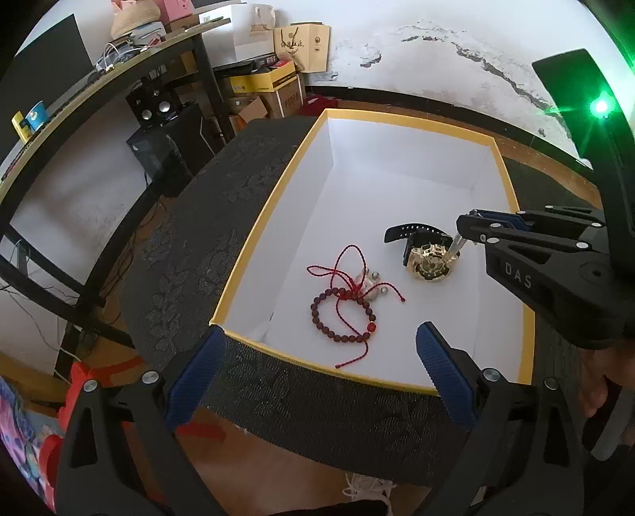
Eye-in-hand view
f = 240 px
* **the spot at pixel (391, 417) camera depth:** 19 centimetres
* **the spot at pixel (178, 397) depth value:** 6 centimetres
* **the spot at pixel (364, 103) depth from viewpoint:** 138 centimetres
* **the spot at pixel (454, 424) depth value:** 18 centimetres
